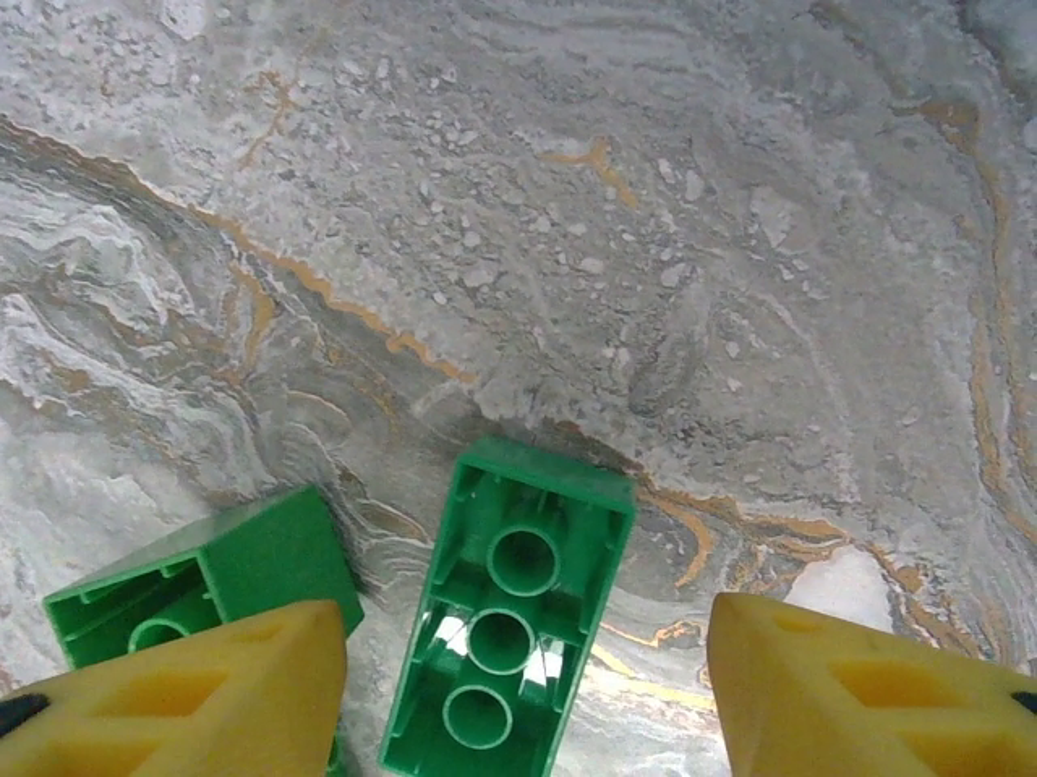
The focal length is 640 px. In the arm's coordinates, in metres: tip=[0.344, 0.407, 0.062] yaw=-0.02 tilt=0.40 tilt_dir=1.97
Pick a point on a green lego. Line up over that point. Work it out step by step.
Green lego: at (538, 522)
Spot straight below the gripper: (545, 581)
Error right in the picture ≈ 0.000 m
Error up in the picture ≈ 0.011 m
Picture right, in the arm's axes = (cos(yaw), sin(yaw)) = (cos(-0.02), sin(-0.02)) = (1.000, -0.020)
Picture up, in the arm's axes = (-sin(yaw), cos(yaw)) = (0.020, 1.000)
Move = error right × picture right + error up × picture up = 0.000 × (1.000, -0.020) + 0.011 × (0.020, 1.000) = (0.000, 0.011) m
New position = tip + move = (0.344, 0.407) + (0.000, 0.011) = (0.344, 0.418) m
Distance to move = √(0.000² + 0.011²) = 0.011 m
Lined up before moving (within 0.02 m)? 0.011 < 0.02, so yes
